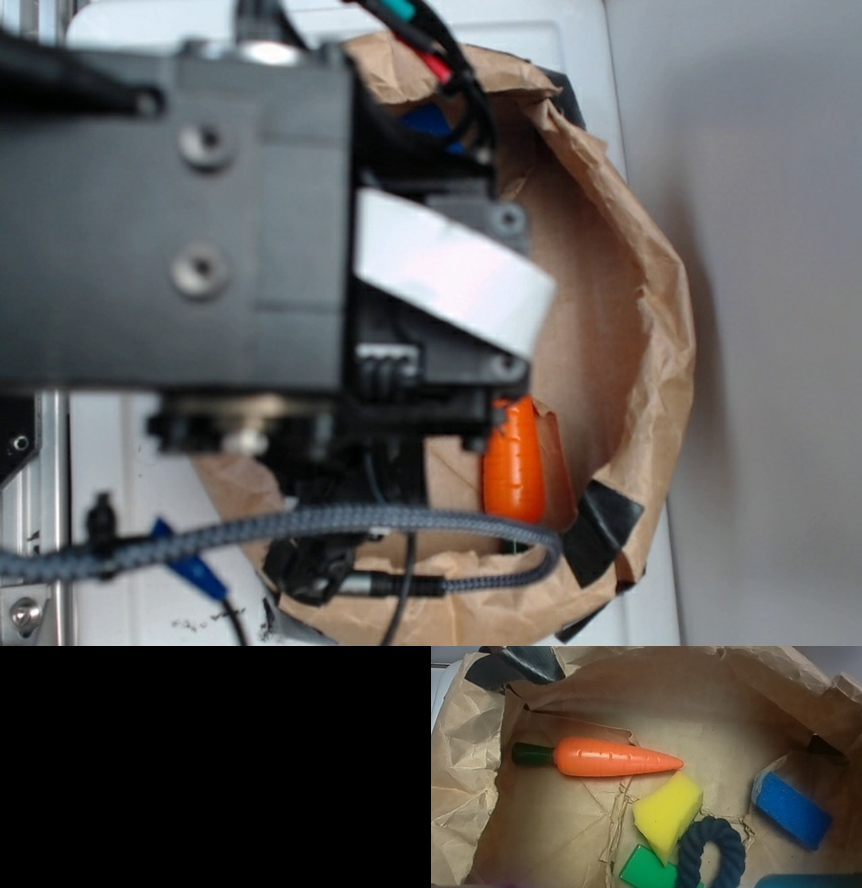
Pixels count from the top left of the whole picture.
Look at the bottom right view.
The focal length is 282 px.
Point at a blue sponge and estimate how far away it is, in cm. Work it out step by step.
Pixel: (791, 809)
Edges: (778, 824), (802, 794)
Size in the image = sqrt((802 - 778)**2 + (824 - 794)**2) = 38 px
Actual size ~ 2.9 cm
Depth = focal length * actual size / size in the image = 282 * 2.9 / 38 = 21.5 cm
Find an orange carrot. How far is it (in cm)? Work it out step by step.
Pixel: (609, 758)
Edges: (511, 751), (683, 765)
Size in the image = sqrt((683 - 511)**2 + (765 - 751)**2) = 173 px
Actual size ~ 13.1 cm
Depth = focal length * actual size / size in the image = 282 * 13.1 / 173 = 21.4 cm
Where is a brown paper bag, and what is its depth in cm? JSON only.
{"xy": [468, 792], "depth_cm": 12.6}
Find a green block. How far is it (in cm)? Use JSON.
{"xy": [651, 873], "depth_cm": 21.2}
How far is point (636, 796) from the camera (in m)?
0.23
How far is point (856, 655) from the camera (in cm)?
19.3
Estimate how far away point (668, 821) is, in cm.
19.7
